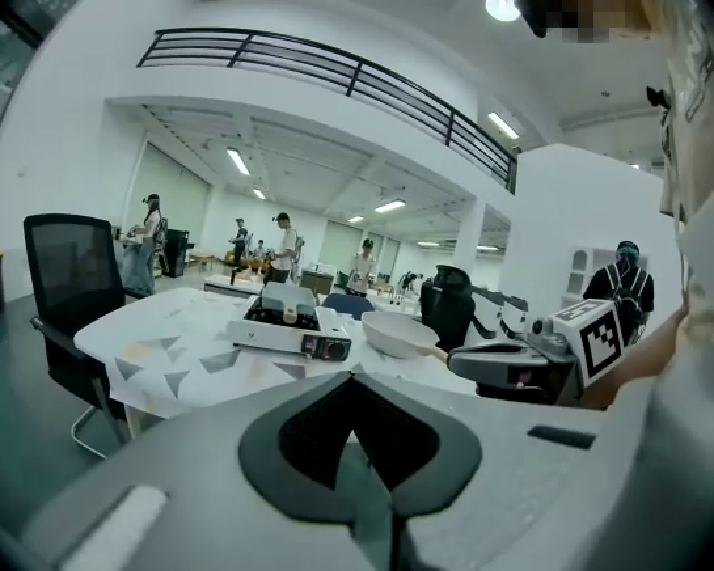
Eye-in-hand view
The surface at (533, 245) is how far from the camera? In cm, please. Number only. Answer: 232
How far from the camera would you say the surface at (375, 126) is? In cm, please. Number only. Answer: 183
Find the distance between the surface at (392, 180) and the camera. In cm, please. Number only. Answer: 328
Could you check if the surface at (431, 126) is closer to the camera than 400 cm? Reply YES or NO. Answer: YES.
How far away from the viewer does the surface at (465, 224) sit? In cm, please. Number only. Answer: 266
